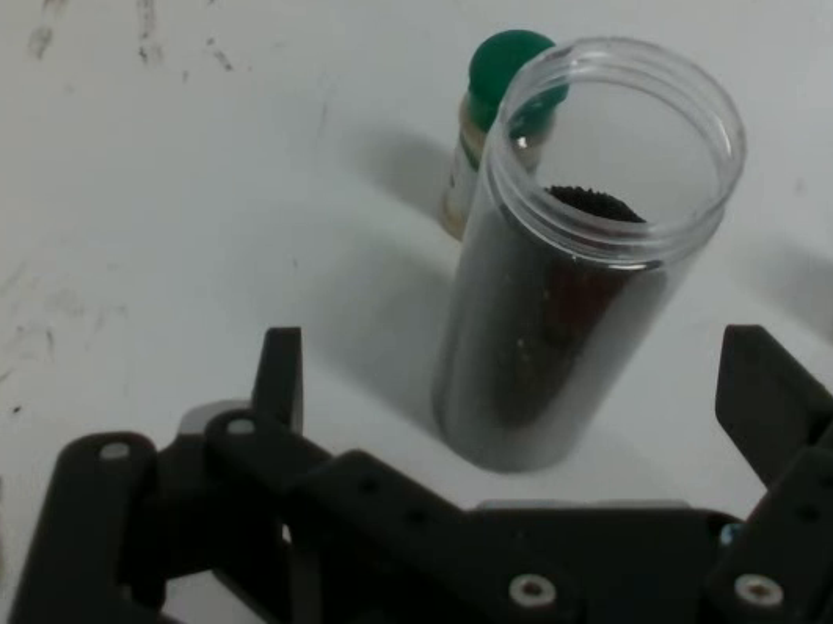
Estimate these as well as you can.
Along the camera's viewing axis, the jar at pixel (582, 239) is 23 cm out.
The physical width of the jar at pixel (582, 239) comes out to 6 cm.
